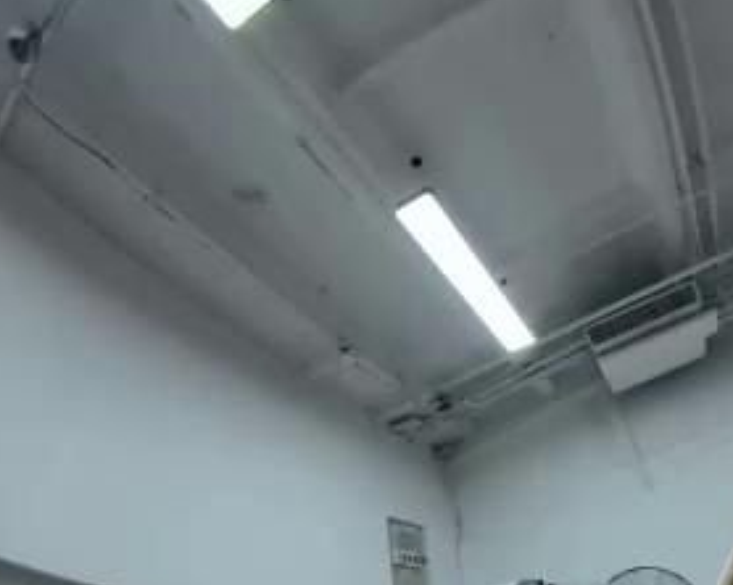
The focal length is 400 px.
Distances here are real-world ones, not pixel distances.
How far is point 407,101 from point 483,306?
3.909 feet

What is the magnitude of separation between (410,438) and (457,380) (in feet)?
3.255

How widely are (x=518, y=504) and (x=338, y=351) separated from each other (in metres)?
2.055

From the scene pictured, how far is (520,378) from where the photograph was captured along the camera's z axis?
309.8 centimetres

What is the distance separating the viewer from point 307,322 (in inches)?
105.11

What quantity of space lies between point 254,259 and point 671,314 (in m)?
2.741

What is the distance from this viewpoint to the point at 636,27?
1692mm

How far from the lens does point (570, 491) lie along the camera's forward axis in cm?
269.7

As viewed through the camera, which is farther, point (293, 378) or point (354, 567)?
point (293, 378)

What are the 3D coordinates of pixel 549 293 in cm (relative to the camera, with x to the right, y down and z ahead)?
(137.5, -3.4, 287.4)

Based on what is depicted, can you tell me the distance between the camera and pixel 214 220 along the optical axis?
2414mm

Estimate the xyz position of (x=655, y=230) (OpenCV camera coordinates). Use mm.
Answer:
(2007, -570, 2410)

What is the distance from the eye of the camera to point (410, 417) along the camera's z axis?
11.208 feet

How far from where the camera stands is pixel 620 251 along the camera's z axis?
256.3cm

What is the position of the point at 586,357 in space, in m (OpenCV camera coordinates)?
(1.803, 0.494, 2.948)

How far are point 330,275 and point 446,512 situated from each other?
7.852 feet

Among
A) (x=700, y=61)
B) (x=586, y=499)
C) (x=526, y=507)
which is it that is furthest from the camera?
(x=526, y=507)

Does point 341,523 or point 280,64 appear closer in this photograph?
point 280,64

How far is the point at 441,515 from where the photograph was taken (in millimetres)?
3269

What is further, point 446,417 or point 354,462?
point 446,417

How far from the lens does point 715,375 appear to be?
2.330m

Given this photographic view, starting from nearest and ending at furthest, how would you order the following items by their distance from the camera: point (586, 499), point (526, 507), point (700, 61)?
1. point (700, 61)
2. point (586, 499)
3. point (526, 507)

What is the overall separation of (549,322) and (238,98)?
103.51 inches
